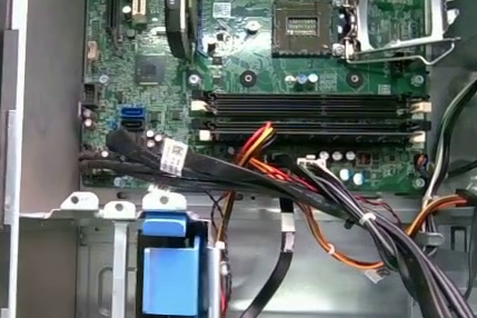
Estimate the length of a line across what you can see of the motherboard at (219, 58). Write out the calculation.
Physical size ~ 22.5 cm
Endpoints: (85, 58), (407, 58)
Apparent size = 407 - 85 = 322 px
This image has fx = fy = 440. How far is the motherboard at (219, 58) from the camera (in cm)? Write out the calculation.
Depth = focal length * physical size / apparent size = 440 * 22.5 / 322 = 30.7 cm
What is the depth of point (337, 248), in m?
0.320
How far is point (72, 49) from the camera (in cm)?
29.8
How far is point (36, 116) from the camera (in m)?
0.235
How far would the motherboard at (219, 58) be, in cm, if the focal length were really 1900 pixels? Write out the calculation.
Depth = focal length * physical size / apparent size = 1900 * 22.5 / 322 = 132.8 cm
